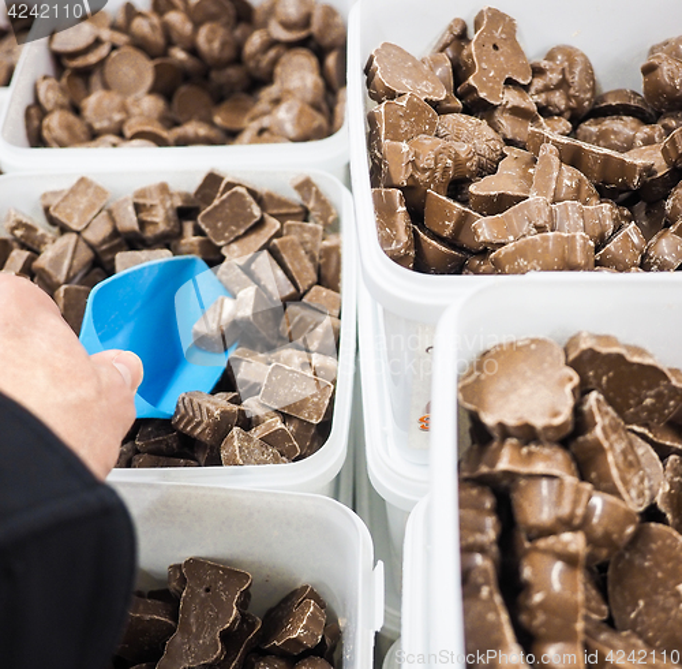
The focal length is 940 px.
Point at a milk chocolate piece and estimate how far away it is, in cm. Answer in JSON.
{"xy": [592, 160], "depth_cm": 38.9}
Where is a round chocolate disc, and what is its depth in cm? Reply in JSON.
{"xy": [128, 71], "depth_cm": 58.3}
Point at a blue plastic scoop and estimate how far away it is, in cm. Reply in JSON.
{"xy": [157, 328], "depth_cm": 46.3}
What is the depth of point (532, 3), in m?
0.44
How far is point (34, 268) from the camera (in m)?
0.48
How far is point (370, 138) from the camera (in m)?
0.41
